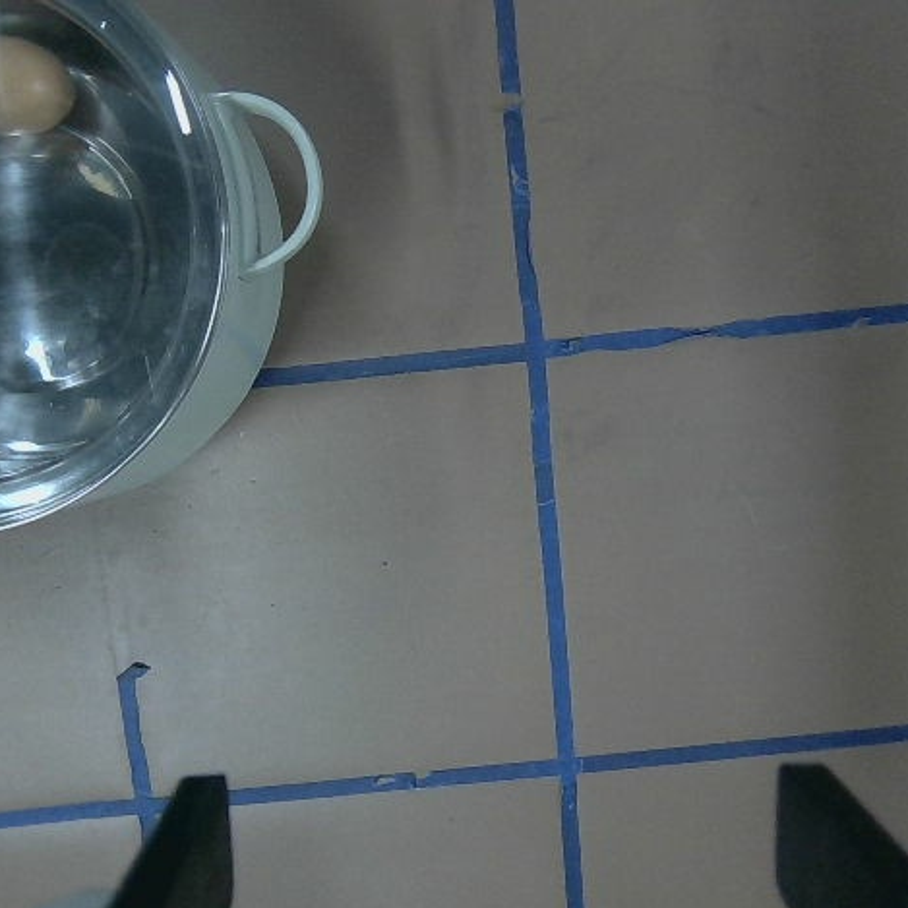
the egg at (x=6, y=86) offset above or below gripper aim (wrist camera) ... 20.4cm up.
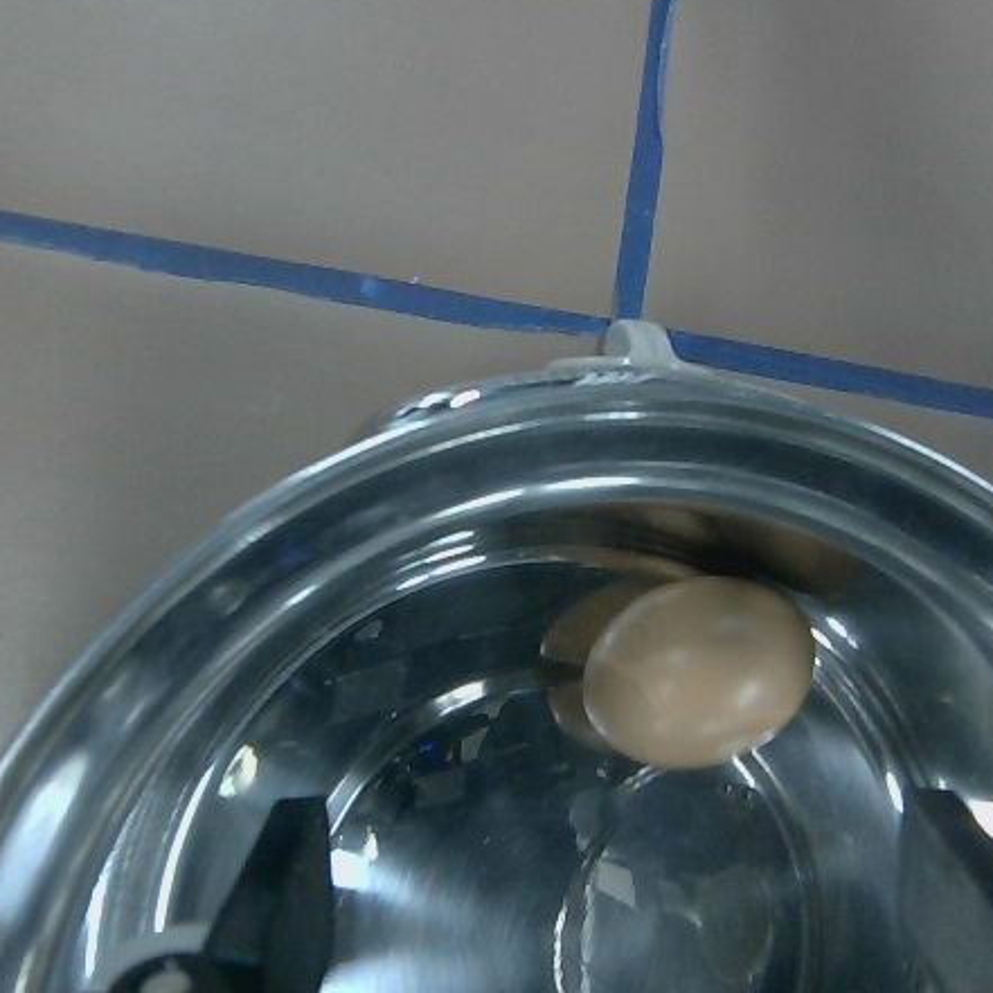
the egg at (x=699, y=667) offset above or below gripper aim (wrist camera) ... 0.3cm up.
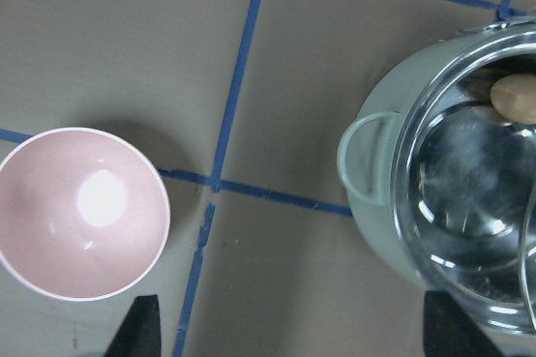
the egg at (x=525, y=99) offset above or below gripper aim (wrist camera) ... 7.4cm up.
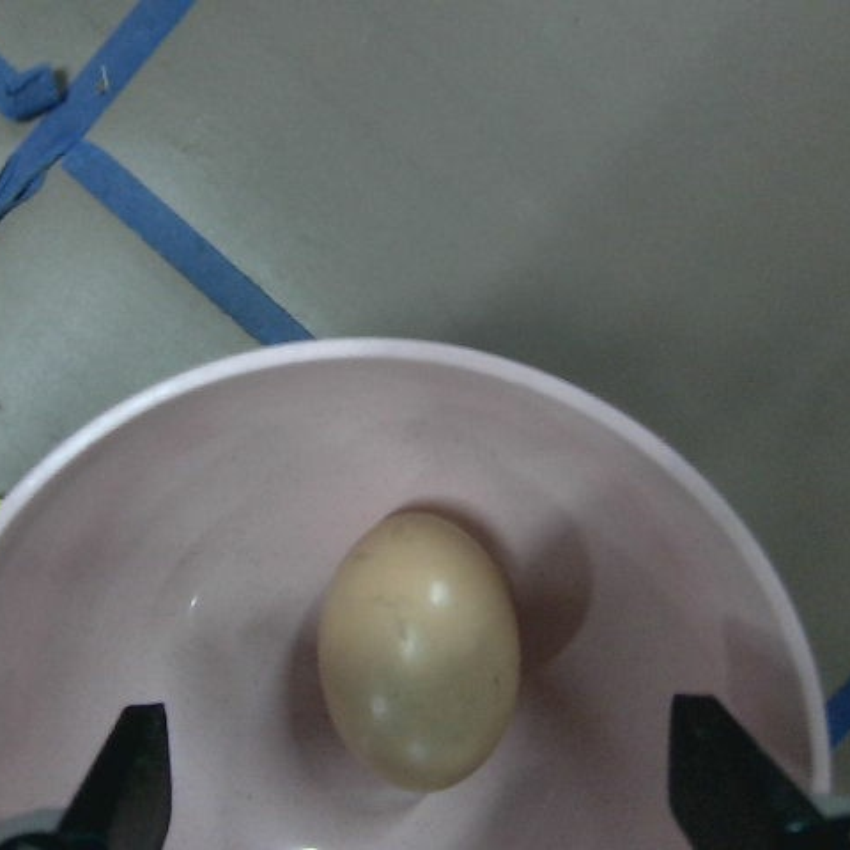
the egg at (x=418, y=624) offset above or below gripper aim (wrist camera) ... 1.9cm up.
